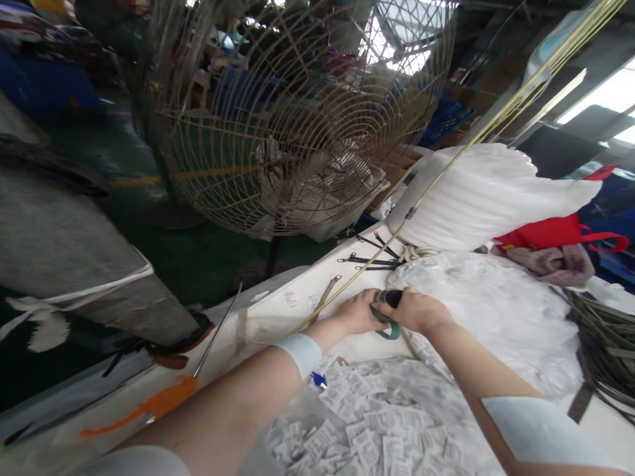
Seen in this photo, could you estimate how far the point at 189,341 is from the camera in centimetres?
39.5

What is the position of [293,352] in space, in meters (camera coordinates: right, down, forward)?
(-0.033, 0.216, 0.296)

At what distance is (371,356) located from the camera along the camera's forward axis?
0.454 meters

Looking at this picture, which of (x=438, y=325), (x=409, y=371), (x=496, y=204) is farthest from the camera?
(x=496, y=204)

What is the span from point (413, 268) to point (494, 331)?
245 millimetres

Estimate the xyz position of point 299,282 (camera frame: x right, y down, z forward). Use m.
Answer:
(-0.046, 0.159, 0.561)

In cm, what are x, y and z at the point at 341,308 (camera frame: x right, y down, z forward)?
(5.2, 20.1, 44.1)

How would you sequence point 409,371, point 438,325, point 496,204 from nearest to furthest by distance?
point 438,325 → point 409,371 → point 496,204

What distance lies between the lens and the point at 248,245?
134.4 cm

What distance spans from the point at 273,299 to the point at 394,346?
327 mm

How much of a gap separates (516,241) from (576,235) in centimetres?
14.2

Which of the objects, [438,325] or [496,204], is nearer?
[438,325]

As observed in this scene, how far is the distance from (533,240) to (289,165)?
84.8 cm

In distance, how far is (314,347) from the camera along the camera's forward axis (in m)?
0.320

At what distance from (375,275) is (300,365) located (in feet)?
1.368

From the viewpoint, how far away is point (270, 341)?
425 mm

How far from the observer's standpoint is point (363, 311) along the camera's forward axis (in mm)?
422

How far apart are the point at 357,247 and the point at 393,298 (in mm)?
310

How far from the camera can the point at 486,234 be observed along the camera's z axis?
0.576 meters

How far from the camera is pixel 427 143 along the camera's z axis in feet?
10.070

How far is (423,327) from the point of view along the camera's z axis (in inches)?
12.20

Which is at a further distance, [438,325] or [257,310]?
[257,310]

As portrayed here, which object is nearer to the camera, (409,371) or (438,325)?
(438,325)
